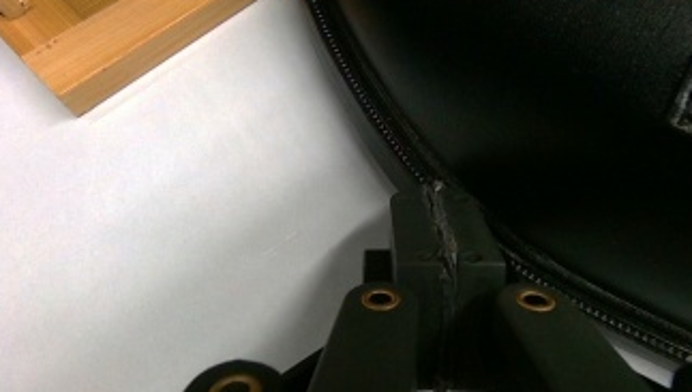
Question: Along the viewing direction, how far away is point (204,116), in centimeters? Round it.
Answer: 14 centimeters

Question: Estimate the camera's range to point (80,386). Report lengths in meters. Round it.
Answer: 0.11 meters

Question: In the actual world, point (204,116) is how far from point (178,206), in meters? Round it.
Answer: 0.03 meters

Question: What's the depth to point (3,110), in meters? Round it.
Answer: 0.15 meters

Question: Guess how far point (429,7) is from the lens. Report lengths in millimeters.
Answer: 115 millimeters

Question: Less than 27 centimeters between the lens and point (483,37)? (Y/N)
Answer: Y

